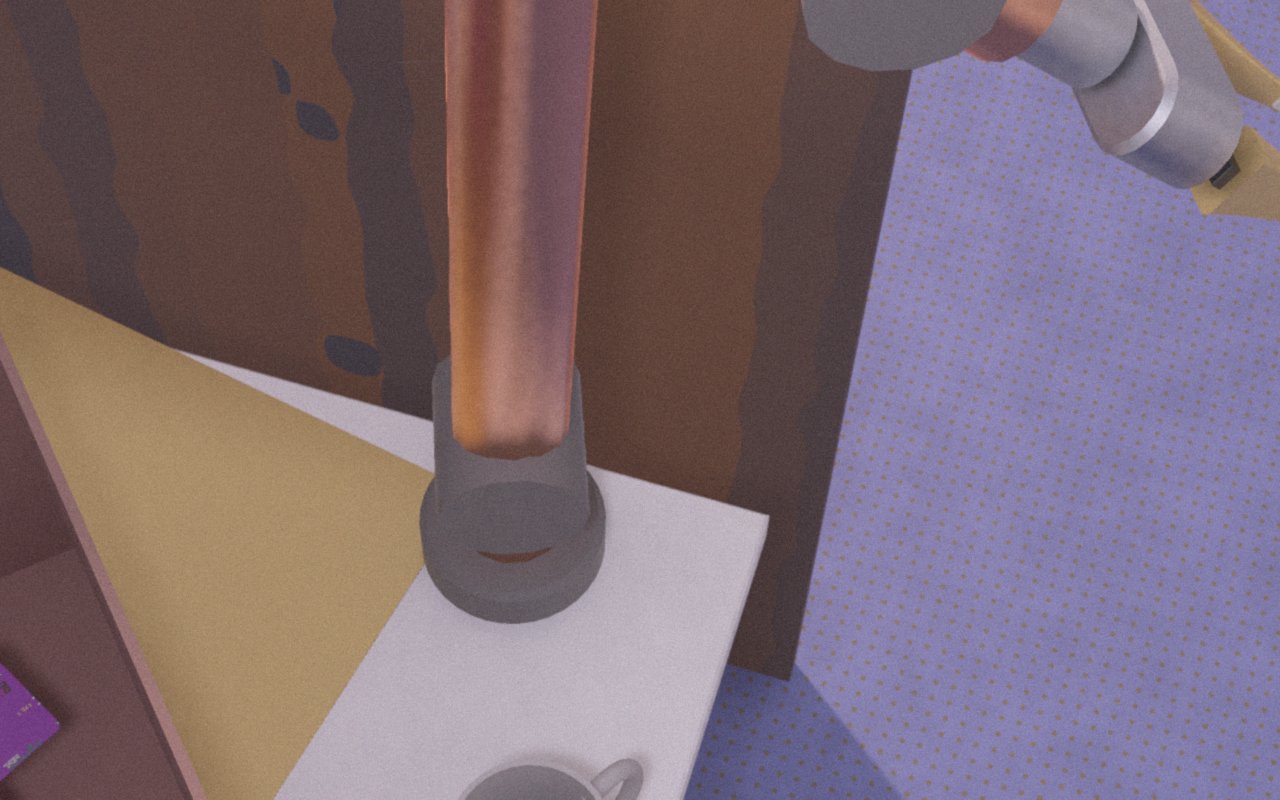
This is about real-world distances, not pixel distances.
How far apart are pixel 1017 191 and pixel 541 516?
1238 millimetres

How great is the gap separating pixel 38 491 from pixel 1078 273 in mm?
1292

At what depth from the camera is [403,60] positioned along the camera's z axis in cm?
143.0

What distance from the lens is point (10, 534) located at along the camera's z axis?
4.035 feet

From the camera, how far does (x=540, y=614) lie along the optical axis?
124.9 centimetres

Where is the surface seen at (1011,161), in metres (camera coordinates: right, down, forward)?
(0.377, -0.242, 2.317)

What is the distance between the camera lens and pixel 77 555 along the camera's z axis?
4.163 ft

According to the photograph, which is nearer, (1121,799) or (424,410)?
(424,410)

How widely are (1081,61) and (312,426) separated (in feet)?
1.830

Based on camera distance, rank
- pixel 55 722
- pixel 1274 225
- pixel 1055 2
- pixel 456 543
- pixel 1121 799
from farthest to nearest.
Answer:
pixel 1274 225, pixel 1121 799, pixel 456 543, pixel 55 722, pixel 1055 2

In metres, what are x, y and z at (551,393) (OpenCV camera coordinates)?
(-0.043, -0.003, 1.103)

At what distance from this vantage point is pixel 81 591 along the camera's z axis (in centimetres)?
125.7

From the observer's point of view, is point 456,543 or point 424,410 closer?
point 456,543

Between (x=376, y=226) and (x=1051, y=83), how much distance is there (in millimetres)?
1009

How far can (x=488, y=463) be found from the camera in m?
1.142

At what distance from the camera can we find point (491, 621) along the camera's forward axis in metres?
1.253

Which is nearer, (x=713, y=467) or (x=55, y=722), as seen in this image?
(x=55, y=722)

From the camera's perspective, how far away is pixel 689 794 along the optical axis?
1953 mm

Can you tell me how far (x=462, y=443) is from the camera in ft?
3.778

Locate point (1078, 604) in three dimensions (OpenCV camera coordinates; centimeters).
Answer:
(39.6, 18.4, 205.7)

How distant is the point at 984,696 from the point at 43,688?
1.005 m

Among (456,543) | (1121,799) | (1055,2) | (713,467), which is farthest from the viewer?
(1121,799)

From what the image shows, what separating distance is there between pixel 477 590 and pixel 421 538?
0.149 ft
